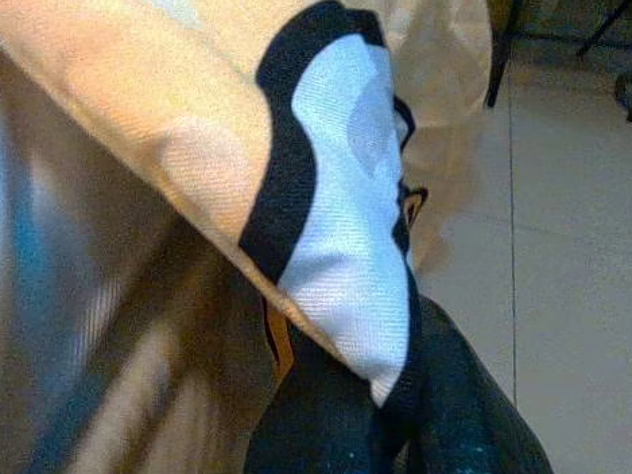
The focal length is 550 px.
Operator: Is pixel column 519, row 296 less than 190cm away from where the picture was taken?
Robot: yes
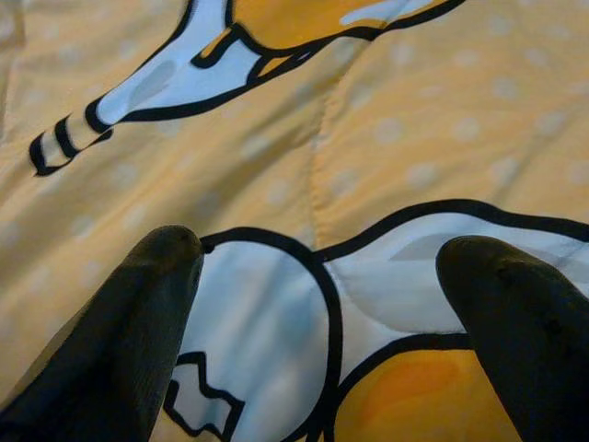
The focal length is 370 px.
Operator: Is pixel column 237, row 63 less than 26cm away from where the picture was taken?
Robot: yes
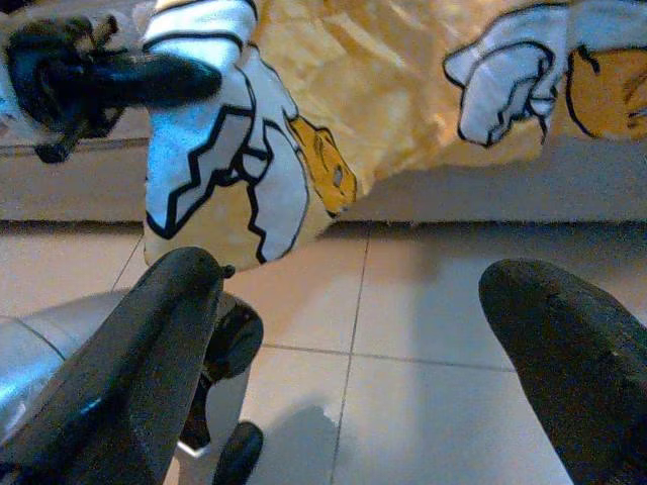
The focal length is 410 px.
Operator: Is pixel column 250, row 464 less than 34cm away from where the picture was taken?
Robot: no
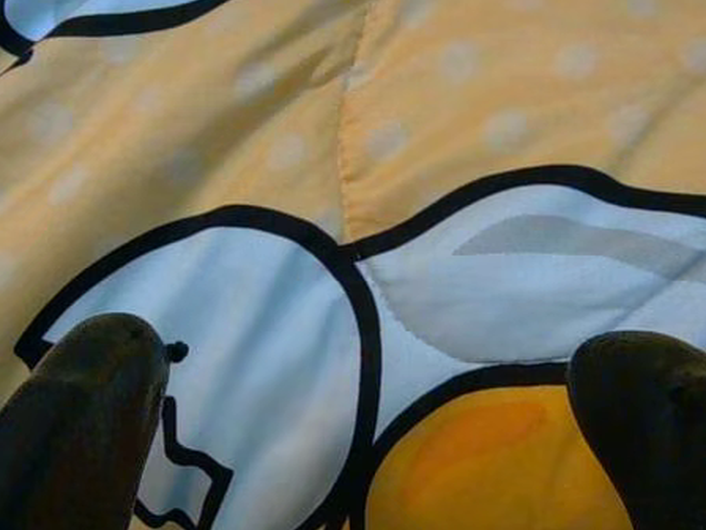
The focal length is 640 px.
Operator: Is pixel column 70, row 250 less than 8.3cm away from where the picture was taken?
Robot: no
